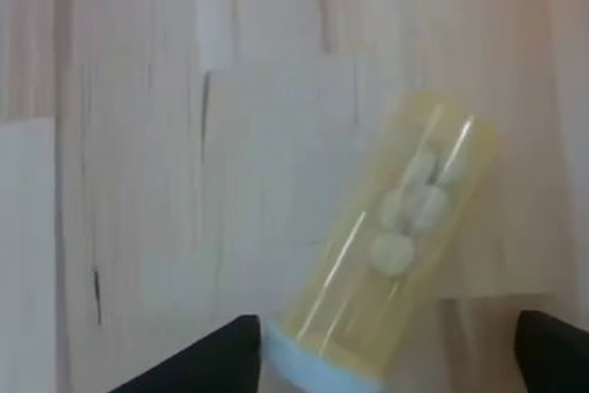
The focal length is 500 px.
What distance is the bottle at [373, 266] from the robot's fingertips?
Around 1.5 centimetres.

